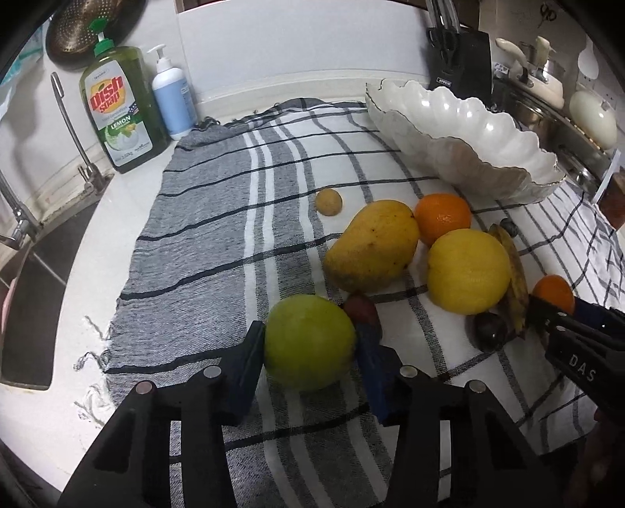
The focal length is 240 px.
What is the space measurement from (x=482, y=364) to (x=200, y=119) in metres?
0.535

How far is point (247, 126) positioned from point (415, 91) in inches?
10.95

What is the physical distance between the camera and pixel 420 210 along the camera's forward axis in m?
0.160

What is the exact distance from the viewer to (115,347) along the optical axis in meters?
0.134

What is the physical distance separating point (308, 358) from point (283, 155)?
0.240 m

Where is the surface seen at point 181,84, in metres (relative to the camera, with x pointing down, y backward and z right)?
(-0.292, -0.262, -0.207)

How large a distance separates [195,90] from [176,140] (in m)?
0.113

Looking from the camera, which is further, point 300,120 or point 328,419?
point 300,120

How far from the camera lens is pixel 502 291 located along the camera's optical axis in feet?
0.366

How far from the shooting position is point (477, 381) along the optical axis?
0.208ft

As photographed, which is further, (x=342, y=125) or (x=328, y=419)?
(x=342, y=125)

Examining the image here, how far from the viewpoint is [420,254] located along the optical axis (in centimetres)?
17.1

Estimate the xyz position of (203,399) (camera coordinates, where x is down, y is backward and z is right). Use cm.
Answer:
(4.1, -6.1, -3.3)

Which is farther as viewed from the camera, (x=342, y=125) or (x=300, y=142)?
(x=342, y=125)

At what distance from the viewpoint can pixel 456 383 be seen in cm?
11.5

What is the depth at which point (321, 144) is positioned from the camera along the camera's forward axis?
0.275m

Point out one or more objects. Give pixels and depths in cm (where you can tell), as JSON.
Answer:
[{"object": "yellow mango", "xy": [372, 245], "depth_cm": 13.9}, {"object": "reddish fruit", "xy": [363, 308], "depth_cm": 13.4}, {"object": "white pump bottle", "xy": [174, 102], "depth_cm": 27.7}, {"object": "sink", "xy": [35, 296]}, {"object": "green apple", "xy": [308, 342], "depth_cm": 9.6}, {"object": "yellow round fruit", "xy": [467, 271], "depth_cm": 11.0}]

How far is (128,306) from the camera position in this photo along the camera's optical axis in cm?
15.5
